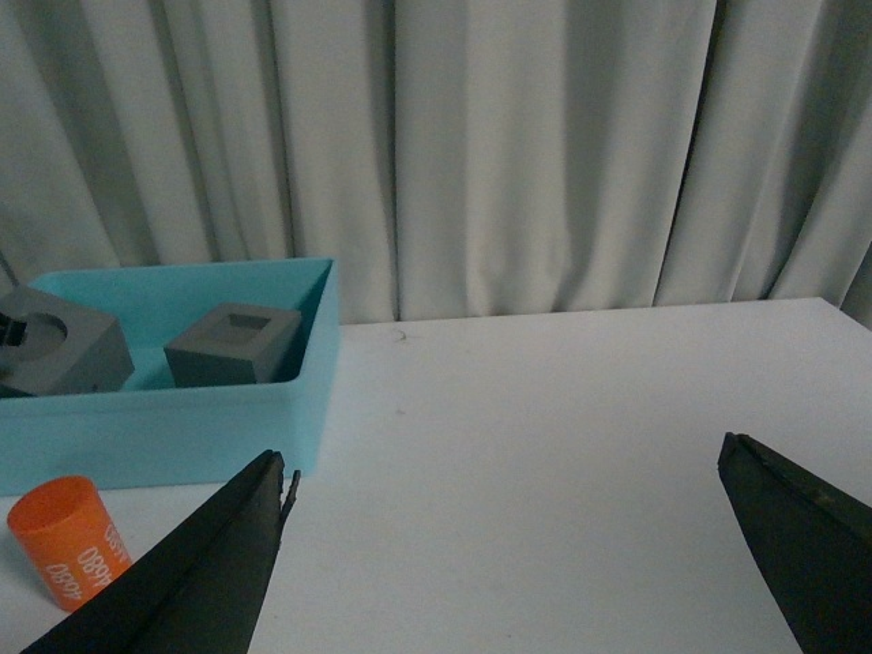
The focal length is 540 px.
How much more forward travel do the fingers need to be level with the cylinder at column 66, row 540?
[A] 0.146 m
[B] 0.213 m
A

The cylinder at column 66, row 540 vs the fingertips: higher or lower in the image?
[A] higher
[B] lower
B

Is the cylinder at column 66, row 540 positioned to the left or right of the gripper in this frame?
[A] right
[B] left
B

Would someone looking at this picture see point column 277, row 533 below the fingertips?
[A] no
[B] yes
B

